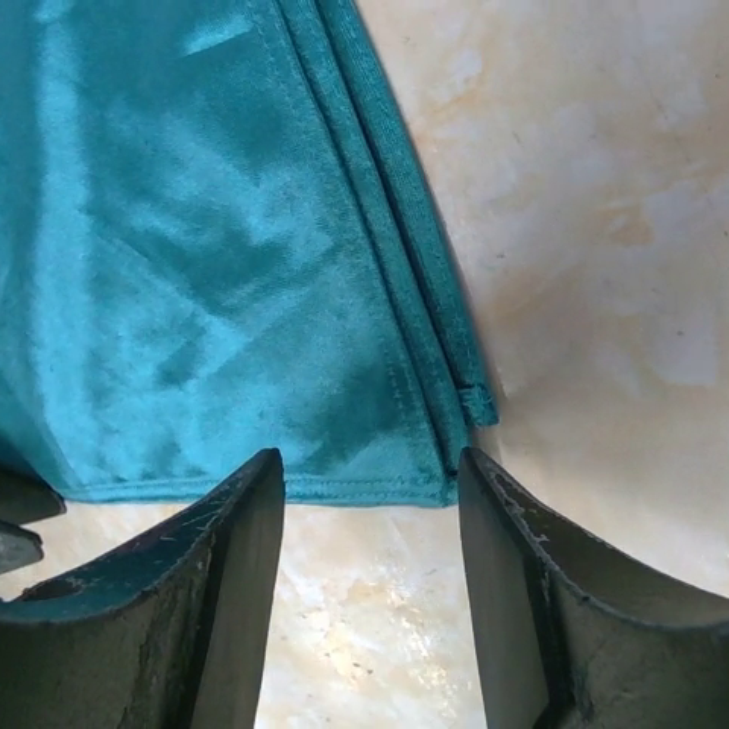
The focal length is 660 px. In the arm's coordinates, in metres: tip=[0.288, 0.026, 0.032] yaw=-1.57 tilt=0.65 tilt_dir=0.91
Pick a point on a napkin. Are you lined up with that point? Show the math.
Napkin: at (169, 258)
Where the gripper would land, going straight down: (408, 423)
Error right in the image ≈ -0.076 m
Error up in the image ≈ 0.028 m
Image right, in the arm's axes = (cos(yaw), sin(yaw)) = (cos(-1.57), sin(-1.57)) = (0.001, -1.000)
Image up, in the arm's axes = (-sin(yaw), cos(yaw)) = (1.000, 0.001)
Move = error right · image right + error up · image up = -0.076 · (0.001, -1.000) + 0.028 · (1.000, 0.001) = (0.028, 0.076) m
Target = tip + move = (0.288, 0.026) + (0.028, 0.076) = (0.316, 0.102) m
Length of the move = √(0.028² + 0.076²) = 0.081 m
Lined up (within 0.02 m)? 0.081 ≥ 0.02, so no
